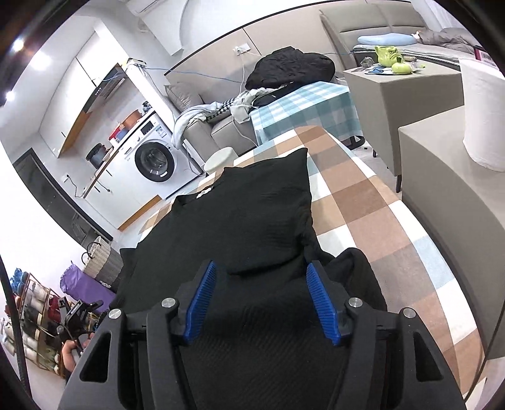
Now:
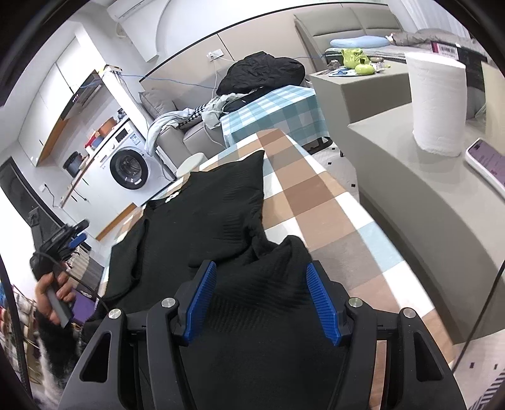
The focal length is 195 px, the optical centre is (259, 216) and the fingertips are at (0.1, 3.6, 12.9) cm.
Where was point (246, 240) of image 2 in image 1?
[296, 249]
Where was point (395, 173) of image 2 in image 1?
[449, 184]
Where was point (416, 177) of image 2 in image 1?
[472, 191]
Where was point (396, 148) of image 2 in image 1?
[450, 157]
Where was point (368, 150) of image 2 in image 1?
[420, 157]
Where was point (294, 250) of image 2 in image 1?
[357, 265]
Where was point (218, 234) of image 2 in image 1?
[261, 238]
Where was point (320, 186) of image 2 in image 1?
[371, 192]
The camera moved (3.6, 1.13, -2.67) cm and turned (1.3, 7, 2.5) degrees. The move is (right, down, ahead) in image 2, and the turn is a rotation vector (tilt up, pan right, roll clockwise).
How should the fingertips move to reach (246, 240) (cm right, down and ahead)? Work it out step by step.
Match in image 1: (296, 249)
Lens distortion: small
With the camera's turn undone = (296, 249) rotated by (-1.3, -7, -2.5) degrees = (273, 252)
Disparity in x = 273 − 246 = 27 px
Pixels from centre = 273 − 259 = 14 px
Depth = (focal length × move right − pixels from centre × move ahead) / disparity = (195 × 3.6 − 14 × (-2.67)) / 27 = (702 − (-37.38)) / 27 = 739.38 / 27 = 27.4 cm
Right of the camera = (x − centre x) × depth / focal length = (246 − 259) × 27.4 / 195 = -1.8 cm
Down from the camera = (y − centre y) × depth / focal length = (240 − 216) × 27.4 / 195 = 3.4 cm
From the fingertips = (right, down, depth) − fingertips = (-1.8, 3.4, 27.4) − (0.1, 3.6, 12.9) = (-1.9, -0.2, 14.5) cm
Between the fingers? no
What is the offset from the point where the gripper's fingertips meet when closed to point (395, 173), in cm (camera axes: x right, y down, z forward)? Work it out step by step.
Match in image 1: (449, 184)
Lens distortion: too large to triangulate
Depth by eye ≈ 20.9 cm
Right of the camera ≈ 18.3 cm
Down from the camera ≈ -5.8 cm
From the fingertips = (right, down, depth) − fingertips = (18.3, -5.8, 20.9) − (0.1, 3.6, 12.9) = (18.2, -9.4, 8.0) cm
Between the fingers? no
